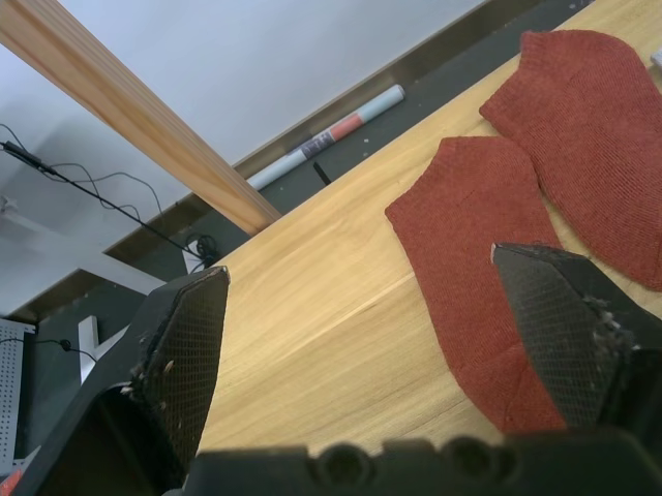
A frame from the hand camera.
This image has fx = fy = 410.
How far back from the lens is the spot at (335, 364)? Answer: The depth of the spot at (335, 364) is 27.6 centimetres.
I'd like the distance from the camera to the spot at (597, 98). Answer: The depth of the spot at (597, 98) is 26.3 centimetres.
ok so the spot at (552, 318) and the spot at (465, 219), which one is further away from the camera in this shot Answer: Of the spot at (552, 318) and the spot at (465, 219), the one sitting further away is the spot at (465, 219).
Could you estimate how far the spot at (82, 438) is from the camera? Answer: Relative to the camera, the spot at (82, 438) sits at a depth of 6.2 centimetres.
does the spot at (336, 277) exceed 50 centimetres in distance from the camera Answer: No
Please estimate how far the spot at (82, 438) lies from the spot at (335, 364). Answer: The real-world distance between the spot at (82, 438) and the spot at (335, 364) is approximately 22.3 centimetres.
